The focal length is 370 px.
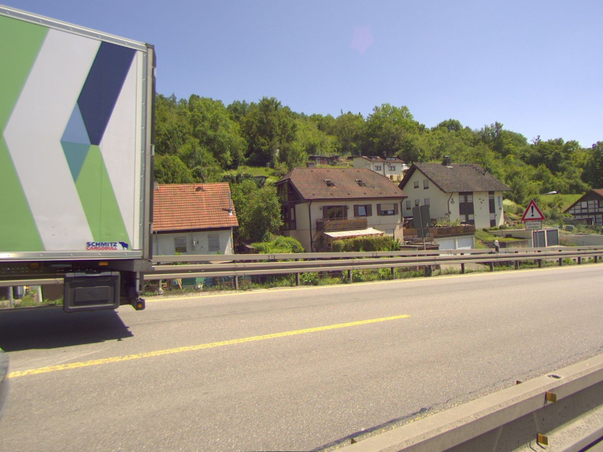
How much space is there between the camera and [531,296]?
9090 mm

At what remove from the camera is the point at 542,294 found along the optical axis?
9344 millimetres

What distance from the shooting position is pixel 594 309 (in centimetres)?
765

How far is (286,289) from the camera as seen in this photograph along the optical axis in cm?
946

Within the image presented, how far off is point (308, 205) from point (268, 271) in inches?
1076

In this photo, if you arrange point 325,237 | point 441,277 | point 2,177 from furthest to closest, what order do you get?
point 325,237 → point 441,277 → point 2,177

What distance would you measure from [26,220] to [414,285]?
915cm

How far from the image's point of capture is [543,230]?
51249mm

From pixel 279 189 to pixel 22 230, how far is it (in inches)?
1447

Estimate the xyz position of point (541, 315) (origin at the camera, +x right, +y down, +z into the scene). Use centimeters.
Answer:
(436, 158, 696)

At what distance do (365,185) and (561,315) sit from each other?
116 ft

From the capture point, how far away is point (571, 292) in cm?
980

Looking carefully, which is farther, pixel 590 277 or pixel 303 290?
pixel 590 277

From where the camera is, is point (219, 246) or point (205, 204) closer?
point (205, 204)

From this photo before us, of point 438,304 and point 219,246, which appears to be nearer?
point 438,304

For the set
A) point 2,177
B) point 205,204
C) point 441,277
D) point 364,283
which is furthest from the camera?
point 441,277

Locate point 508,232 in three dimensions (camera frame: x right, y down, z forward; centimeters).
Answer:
(2986, 93, 5515)

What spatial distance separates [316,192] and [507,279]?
2662 centimetres

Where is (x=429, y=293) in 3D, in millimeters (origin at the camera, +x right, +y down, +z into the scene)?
(3105, 1587, 9210)

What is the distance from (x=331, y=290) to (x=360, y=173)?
36075 mm

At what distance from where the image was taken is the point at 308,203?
37.1 m

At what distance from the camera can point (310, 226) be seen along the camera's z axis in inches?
1468

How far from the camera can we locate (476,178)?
59460 mm
